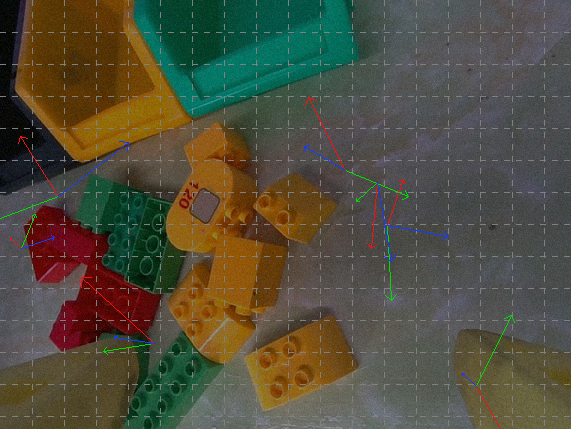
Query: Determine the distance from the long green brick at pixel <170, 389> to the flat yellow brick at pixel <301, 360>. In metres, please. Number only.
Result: 0.090
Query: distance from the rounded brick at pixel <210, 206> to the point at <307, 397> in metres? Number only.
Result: 0.128
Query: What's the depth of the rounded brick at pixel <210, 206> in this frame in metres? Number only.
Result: 0.219
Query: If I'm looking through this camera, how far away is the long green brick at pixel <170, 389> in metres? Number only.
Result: 0.215
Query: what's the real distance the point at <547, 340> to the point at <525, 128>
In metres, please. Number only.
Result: 0.105
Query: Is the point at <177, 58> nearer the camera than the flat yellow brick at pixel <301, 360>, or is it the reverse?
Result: flat yellow brick at pixel <301, 360>
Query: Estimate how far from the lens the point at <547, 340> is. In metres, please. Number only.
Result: 0.159
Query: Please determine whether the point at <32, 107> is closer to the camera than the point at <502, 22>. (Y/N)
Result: N.
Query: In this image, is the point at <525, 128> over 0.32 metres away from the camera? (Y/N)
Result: N.
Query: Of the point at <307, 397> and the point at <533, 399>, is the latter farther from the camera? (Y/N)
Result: N.
